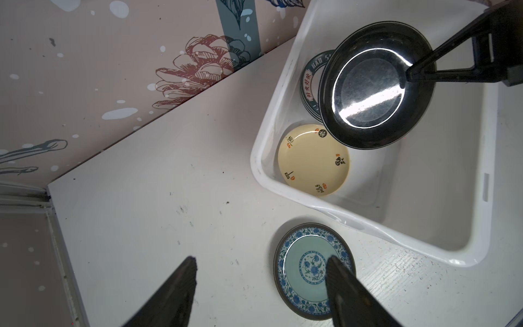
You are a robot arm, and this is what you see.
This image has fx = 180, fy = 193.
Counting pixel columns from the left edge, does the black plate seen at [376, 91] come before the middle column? No
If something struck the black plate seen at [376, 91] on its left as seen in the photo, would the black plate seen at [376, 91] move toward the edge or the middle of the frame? The edge
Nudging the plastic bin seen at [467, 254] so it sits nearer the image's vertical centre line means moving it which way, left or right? Left
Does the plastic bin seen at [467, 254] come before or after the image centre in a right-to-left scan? Before
